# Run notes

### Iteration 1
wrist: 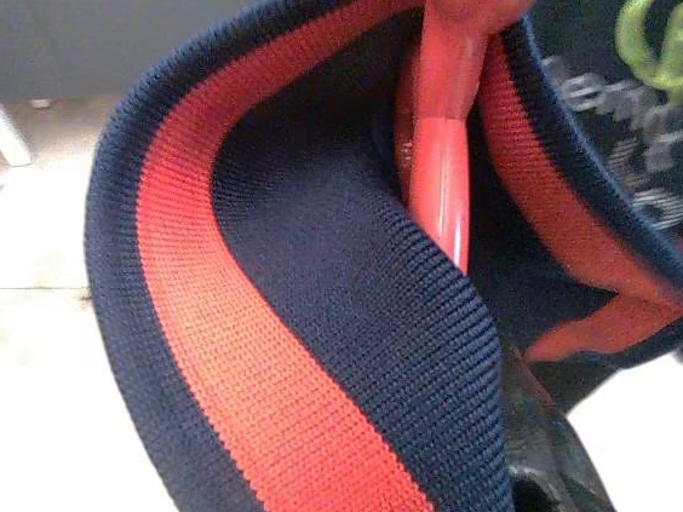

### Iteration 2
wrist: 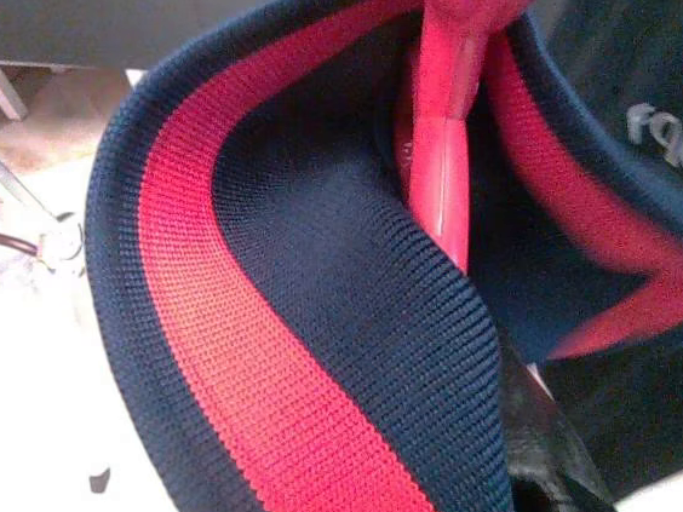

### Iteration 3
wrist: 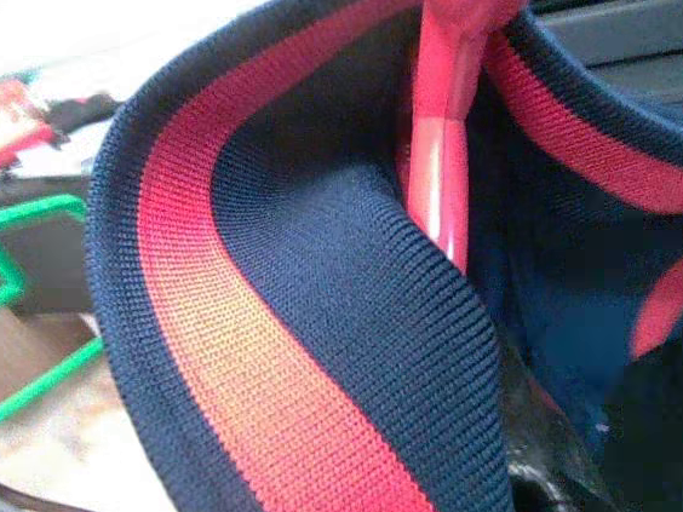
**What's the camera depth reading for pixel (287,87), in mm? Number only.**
70

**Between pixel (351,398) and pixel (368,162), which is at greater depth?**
pixel (368,162)

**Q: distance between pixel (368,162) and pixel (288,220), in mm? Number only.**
16

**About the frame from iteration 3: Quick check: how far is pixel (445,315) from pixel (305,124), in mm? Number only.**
37

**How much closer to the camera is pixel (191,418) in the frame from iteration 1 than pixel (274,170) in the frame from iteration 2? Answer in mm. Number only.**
21

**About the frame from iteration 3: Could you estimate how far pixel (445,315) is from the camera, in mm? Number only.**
60

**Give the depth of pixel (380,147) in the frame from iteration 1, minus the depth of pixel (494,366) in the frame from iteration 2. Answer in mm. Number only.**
27

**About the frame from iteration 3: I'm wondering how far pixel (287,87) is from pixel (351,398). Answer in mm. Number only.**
43

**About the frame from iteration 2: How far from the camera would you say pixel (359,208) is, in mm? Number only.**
82

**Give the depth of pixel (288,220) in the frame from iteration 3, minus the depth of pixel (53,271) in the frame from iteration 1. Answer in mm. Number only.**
-860

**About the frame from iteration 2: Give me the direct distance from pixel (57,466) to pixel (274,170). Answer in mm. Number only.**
822

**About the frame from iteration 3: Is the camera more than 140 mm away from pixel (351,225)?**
Nope

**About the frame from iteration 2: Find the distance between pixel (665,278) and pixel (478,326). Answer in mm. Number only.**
44

